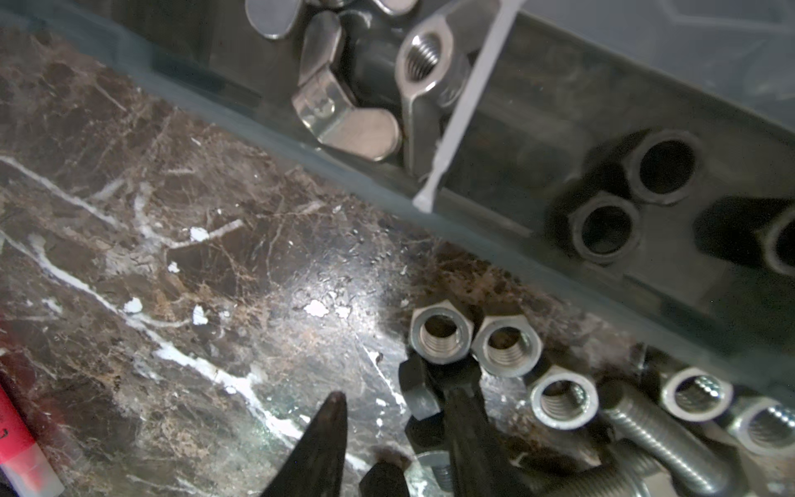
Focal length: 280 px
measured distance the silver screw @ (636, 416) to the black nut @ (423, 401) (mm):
76
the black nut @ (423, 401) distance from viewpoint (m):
0.105
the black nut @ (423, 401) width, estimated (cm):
1.2
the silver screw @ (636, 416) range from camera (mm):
100
